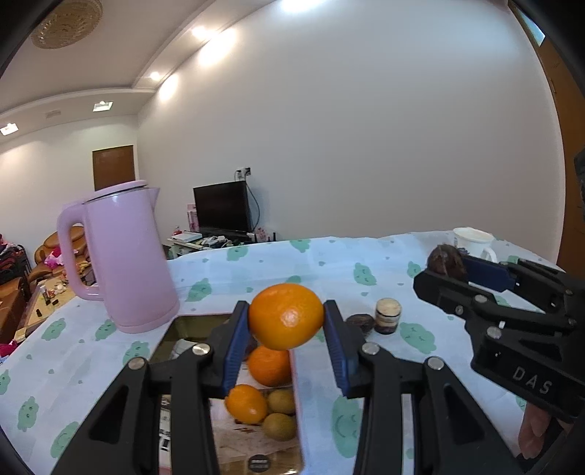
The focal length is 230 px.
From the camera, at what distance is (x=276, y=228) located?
183.9cm

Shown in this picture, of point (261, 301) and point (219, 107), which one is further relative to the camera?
point (219, 107)

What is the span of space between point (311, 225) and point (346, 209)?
1.003ft

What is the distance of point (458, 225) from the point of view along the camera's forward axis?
1045 millimetres

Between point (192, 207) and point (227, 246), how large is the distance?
0.890 metres

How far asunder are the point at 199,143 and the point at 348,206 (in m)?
1.757

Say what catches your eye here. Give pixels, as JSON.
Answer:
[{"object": "tray", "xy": [297, 421]}]

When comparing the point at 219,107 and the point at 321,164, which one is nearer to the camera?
the point at 321,164

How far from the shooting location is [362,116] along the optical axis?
3.882ft

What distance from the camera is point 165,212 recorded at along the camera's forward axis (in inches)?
115.79

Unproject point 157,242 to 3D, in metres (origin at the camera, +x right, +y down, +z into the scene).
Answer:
(-0.212, -0.013, 0.322)

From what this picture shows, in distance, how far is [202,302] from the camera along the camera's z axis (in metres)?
0.371

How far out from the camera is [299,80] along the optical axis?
51.93 inches

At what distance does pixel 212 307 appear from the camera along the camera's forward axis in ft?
1.169

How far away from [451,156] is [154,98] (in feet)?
13.050

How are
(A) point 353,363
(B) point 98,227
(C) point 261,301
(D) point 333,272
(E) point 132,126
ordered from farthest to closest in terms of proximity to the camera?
(E) point 132,126 > (D) point 333,272 > (B) point 98,227 > (C) point 261,301 > (A) point 353,363

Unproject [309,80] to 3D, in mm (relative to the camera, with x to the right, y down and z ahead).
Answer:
(166, -1236, 1281)

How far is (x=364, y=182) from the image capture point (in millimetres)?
1325
